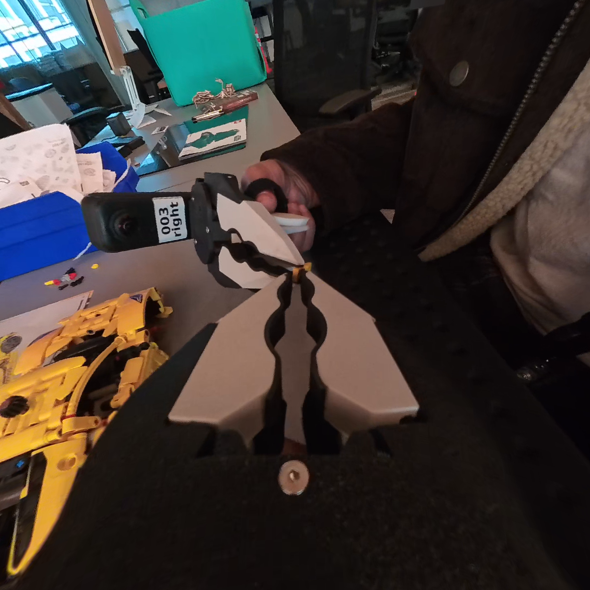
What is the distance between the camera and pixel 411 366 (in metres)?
0.077

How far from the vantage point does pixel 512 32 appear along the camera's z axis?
0.560 feet

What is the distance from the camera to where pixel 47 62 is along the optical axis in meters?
4.557

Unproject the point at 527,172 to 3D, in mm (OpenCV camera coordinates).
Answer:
(179, -94, 195)

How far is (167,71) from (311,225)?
48.24 inches

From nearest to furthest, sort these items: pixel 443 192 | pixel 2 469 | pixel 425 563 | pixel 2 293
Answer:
1. pixel 425 563
2. pixel 2 469
3. pixel 443 192
4. pixel 2 293

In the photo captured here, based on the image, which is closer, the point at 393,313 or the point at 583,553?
the point at 583,553

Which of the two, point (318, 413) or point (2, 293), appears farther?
point (2, 293)

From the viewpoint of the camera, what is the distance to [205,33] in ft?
3.147

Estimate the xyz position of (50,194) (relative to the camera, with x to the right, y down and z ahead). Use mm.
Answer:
(-327, -134, 356)

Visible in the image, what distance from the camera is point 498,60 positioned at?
0.595 ft

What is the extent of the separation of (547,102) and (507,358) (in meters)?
0.198

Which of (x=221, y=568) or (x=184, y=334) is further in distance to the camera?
(x=184, y=334)

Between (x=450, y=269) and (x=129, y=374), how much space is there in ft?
1.153

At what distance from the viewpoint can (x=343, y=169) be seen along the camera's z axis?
283mm

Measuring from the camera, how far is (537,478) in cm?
12.8

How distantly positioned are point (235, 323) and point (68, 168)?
53.4cm

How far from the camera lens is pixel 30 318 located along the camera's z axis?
13.94 inches

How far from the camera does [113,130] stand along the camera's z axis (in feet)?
3.249

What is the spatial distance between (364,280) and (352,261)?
2.9 cm

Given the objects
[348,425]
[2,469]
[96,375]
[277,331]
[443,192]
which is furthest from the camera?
[443,192]

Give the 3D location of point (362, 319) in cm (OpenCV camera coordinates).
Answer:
(2.6, 0.9, 9.7)

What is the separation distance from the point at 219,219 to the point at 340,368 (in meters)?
0.172
